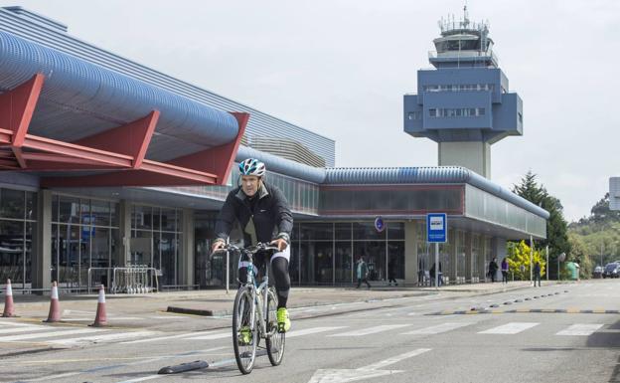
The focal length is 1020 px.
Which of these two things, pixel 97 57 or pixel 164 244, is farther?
pixel 164 244

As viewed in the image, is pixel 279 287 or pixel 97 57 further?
pixel 97 57

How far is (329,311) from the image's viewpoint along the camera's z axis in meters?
25.8

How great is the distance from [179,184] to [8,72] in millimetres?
11520

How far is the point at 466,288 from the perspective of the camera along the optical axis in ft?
161

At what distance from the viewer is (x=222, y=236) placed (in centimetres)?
1013

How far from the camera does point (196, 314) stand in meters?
23.4

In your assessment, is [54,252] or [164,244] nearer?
[54,252]

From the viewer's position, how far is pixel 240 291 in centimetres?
988

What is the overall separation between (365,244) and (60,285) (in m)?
23.0

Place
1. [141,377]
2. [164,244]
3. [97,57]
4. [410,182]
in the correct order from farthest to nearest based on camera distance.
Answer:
[410,182]
[164,244]
[97,57]
[141,377]

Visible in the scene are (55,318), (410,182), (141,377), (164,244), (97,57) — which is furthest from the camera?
(410,182)

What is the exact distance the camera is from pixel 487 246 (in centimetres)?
7906

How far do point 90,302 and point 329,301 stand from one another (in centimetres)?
720

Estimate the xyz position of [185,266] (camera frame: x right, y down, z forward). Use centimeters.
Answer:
(-555, 332, 4556)

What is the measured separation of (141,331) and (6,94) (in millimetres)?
8993

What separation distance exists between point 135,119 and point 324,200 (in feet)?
85.5

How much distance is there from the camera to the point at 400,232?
55531mm

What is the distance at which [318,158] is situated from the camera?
2285 inches

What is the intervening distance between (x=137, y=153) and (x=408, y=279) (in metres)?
28.1

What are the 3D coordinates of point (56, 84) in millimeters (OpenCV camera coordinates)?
(-6246, -2640, 25172)

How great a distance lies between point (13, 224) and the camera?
33125 mm

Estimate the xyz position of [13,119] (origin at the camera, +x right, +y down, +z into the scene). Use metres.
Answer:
(-6.91, -1.67, 23.83)
